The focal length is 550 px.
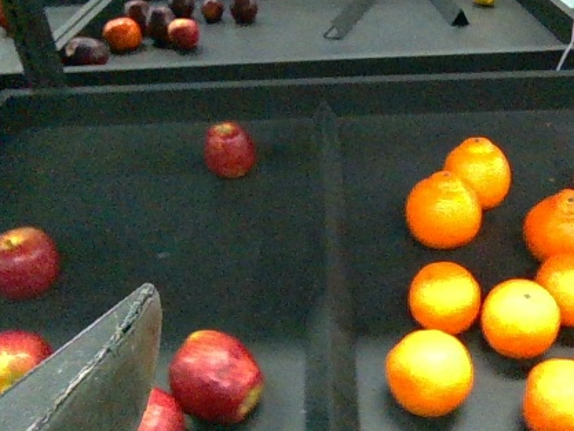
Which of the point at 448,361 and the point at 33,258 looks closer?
the point at 448,361

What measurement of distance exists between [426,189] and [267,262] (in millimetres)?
213

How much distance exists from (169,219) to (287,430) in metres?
0.38

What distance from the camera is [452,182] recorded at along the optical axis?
65.0 centimetres

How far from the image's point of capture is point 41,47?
99.1 cm

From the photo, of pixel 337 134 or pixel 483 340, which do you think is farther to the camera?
pixel 337 134

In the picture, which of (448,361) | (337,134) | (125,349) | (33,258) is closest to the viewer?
(125,349)

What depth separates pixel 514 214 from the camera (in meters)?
0.71

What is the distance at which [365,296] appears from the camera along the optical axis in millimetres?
614

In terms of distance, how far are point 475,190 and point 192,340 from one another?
38.6 cm

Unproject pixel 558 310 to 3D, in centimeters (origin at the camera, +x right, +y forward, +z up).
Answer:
(26.3, 51.3, -9.3)

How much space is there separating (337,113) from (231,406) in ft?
1.98

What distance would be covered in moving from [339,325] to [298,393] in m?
0.08

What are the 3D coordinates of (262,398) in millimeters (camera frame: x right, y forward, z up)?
(-21, 515, -167)

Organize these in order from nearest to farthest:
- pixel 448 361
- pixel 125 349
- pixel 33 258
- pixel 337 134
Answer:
pixel 125 349, pixel 448 361, pixel 33 258, pixel 337 134

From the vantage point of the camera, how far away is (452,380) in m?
0.46

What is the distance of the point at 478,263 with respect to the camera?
0.64 meters

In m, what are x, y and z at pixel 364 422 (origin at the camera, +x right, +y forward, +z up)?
(0.068, 0.484, -0.180)

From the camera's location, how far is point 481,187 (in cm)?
67.6

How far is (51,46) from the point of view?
3.304ft

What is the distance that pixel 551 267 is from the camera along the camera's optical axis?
1.819ft

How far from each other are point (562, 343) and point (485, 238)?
0.18 meters

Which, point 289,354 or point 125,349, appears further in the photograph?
point 289,354
